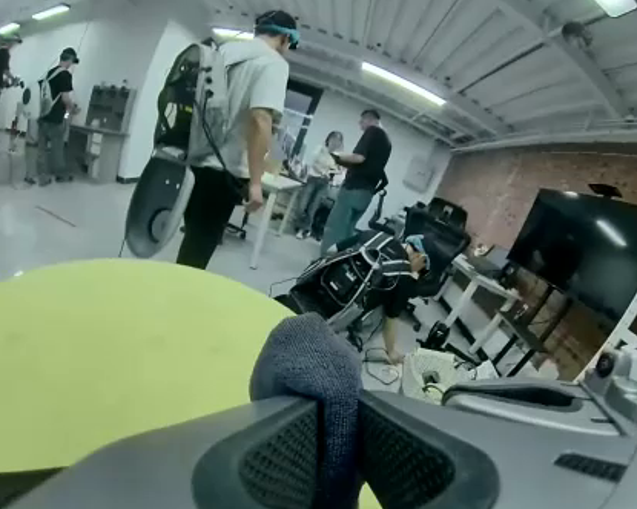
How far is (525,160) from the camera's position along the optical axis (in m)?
2.392

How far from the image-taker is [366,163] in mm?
2106

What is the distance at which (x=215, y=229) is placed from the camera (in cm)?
116.2

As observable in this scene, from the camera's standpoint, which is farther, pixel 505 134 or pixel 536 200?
pixel 505 134

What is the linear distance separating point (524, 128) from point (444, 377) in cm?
402.8

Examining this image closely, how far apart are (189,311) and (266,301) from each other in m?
0.147

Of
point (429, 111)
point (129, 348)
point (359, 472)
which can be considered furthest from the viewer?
point (429, 111)

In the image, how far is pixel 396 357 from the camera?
1516 mm

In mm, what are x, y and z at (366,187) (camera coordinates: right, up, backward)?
(453, 652, -2200)

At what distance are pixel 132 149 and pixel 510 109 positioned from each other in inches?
214.92

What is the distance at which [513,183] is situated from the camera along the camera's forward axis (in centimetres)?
253.4

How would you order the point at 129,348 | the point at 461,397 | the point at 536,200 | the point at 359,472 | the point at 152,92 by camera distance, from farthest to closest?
the point at 152,92
the point at 536,200
the point at 129,348
the point at 461,397
the point at 359,472

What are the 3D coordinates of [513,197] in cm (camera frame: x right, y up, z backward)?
(252.9, 81.4, -246.6)

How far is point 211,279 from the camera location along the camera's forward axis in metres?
0.449

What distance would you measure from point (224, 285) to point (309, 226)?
3.008 metres

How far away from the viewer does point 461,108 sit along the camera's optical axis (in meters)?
2.989

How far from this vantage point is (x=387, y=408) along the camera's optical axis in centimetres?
7.6

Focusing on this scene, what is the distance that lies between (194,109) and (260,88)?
0.269 meters

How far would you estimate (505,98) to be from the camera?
7.723 ft

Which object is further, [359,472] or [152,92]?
[152,92]

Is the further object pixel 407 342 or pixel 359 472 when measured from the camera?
pixel 407 342

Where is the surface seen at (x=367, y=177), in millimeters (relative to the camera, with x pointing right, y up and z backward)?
(459, 746, -2156)
